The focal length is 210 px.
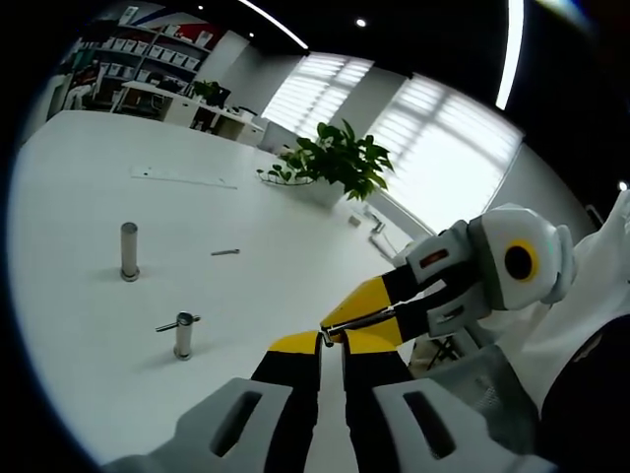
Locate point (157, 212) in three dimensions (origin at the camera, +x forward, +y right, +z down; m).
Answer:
(0.250, -0.277, -0.046)

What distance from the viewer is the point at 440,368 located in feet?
0.830

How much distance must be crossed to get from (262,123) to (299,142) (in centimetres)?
341.5

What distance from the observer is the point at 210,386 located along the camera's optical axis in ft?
0.428

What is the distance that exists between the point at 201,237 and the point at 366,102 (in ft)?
9.480

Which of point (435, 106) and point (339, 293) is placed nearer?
point (339, 293)

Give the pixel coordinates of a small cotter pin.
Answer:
(324, 336)

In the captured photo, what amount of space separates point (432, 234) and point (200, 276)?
227.2 cm

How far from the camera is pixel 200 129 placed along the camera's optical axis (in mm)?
2712

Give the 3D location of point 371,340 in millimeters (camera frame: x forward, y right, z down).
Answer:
(95, 22, 50)

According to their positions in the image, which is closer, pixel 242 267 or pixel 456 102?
pixel 242 267

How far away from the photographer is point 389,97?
2207 millimetres

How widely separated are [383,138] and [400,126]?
0.275 meters

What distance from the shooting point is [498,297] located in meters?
0.111

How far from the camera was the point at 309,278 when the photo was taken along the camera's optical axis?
37.7 cm

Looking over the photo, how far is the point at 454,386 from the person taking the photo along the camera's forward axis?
197mm

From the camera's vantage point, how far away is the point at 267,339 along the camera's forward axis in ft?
0.713
